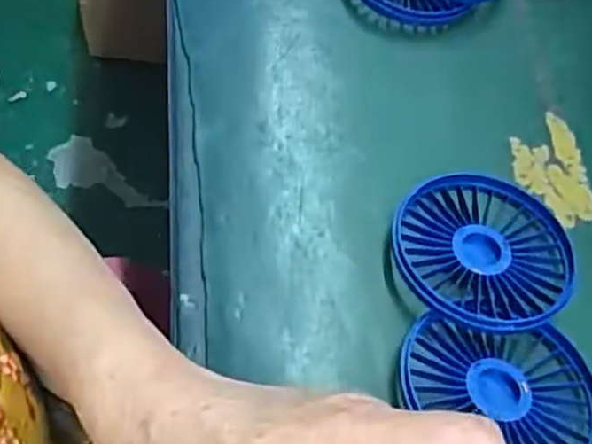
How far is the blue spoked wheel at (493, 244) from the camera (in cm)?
34.9
